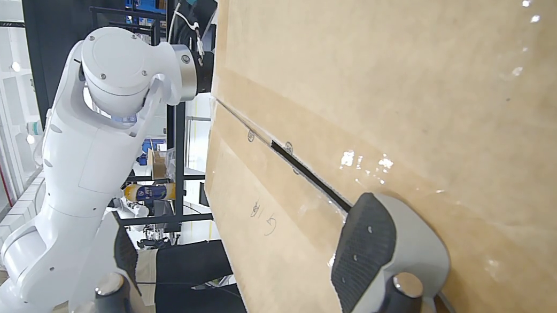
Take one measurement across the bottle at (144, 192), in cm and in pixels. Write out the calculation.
Real size ~ 15.9 cm
Edge pixels: (124, 193), (174, 192)
Apparent size = sqrt((174 - 124)**2 + (193 - 192)**2) = 50 px
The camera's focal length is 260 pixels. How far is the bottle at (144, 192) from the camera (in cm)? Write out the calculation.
Depth = focal length * real size / apparent size = 260 * 15.9 / 50 = 82.7 cm
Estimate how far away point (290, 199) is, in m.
0.16
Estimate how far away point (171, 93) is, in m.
0.35
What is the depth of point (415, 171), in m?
0.09
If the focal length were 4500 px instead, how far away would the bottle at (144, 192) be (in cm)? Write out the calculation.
Depth = focal length * real size / apparent size = 4500 * 15.9 / 50 = 1431.0 cm
